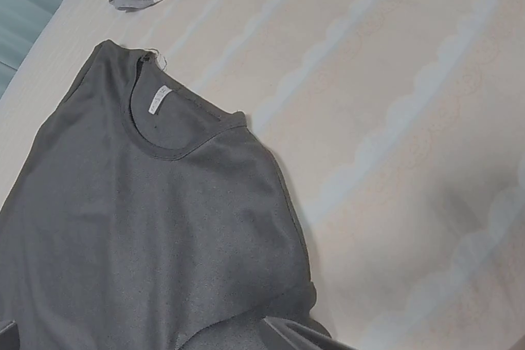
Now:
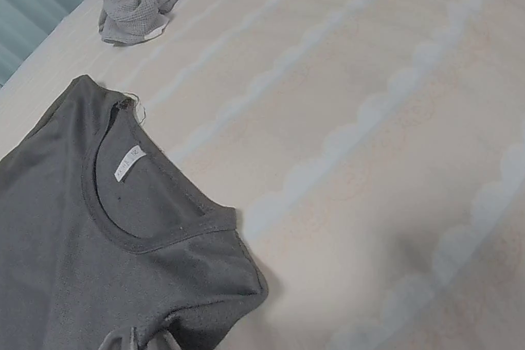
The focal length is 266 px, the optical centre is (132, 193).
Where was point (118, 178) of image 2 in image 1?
[152, 112]
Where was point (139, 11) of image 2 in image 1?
out of view
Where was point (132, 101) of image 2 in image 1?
[153, 54]
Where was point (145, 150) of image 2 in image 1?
[171, 87]
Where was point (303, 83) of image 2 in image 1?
[285, 18]
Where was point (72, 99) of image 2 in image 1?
[99, 62]
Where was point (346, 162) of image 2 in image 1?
[319, 67]
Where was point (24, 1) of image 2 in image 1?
out of view
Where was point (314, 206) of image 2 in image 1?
[299, 100]
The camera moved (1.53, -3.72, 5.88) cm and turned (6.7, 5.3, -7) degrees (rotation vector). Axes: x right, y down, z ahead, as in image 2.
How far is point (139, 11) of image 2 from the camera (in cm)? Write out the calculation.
In image 1: out of view, so can't triangulate
Estimated depth: about 29.3 cm
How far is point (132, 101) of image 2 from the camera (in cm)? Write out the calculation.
In image 1: (153, 54)
Lens distortion: too large to triangulate
Estimated depth: about 26.2 cm
